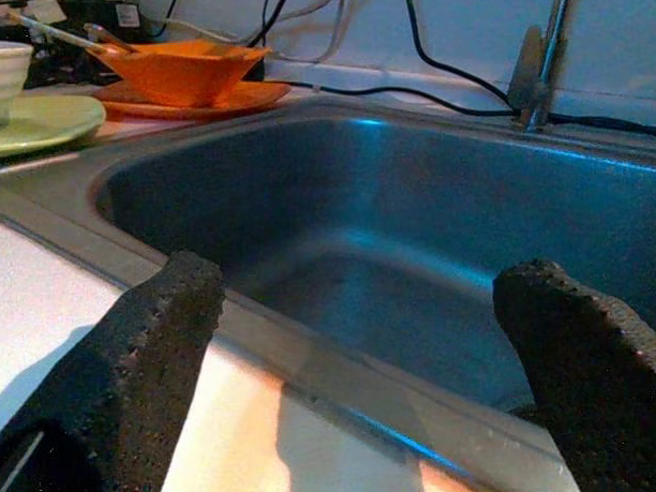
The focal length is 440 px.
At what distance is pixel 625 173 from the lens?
36.8 cm

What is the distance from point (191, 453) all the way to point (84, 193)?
0.212m

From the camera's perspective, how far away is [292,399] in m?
0.126

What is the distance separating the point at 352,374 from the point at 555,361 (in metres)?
0.065

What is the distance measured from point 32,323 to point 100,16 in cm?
73.0

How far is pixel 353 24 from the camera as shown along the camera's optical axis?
0.554m

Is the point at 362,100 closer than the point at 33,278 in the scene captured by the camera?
No

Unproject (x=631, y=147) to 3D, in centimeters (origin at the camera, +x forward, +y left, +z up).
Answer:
(38.6, -27.6, 9.0)

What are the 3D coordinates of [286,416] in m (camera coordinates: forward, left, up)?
(0.121, 0.012, -0.048)

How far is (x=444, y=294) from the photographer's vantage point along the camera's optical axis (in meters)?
0.472

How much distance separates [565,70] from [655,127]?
104mm

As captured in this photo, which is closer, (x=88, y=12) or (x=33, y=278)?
(x=33, y=278)

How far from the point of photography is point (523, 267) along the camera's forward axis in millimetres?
95

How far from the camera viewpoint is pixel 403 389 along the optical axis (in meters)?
0.129

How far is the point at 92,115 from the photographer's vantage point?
391mm

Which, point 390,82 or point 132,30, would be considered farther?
point 132,30

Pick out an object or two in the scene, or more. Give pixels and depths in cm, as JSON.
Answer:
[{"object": "faucet", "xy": [538, 74], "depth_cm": 40.7}]

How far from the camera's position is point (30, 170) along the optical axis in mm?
292
